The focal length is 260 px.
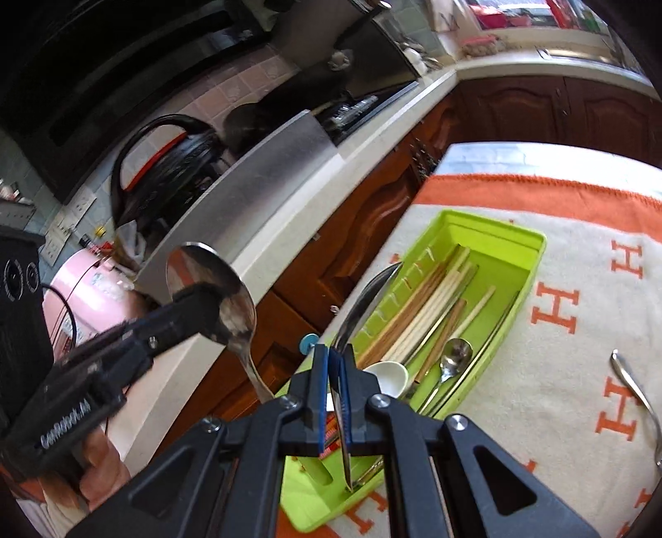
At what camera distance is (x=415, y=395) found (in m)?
0.185

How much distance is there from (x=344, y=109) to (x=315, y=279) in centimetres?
48.8

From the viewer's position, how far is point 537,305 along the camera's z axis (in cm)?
16.7

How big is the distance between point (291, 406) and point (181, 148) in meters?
0.464

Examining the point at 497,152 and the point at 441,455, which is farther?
the point at 497,152

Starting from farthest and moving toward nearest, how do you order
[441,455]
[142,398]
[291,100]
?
[291,100]
[142,398]
[441,455]

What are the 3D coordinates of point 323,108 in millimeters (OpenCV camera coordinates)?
(-24, -510, 602)

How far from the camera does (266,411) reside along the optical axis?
0.236 ft

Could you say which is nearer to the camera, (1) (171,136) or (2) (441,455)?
(2) (441,455)

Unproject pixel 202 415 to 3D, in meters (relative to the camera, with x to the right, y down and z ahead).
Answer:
(-0.181, 0.183, 0.287)

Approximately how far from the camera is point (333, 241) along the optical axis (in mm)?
369

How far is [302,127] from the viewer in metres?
0.328

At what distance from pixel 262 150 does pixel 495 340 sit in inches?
13.40

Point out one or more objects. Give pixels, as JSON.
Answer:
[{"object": "tray", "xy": [533, 257]}, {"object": "fork", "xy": [633, 385]}]

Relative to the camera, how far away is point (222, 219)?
295mm

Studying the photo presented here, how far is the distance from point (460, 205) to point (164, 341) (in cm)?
34.1

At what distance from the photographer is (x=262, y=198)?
32.4cm

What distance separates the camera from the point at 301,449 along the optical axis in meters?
0.064
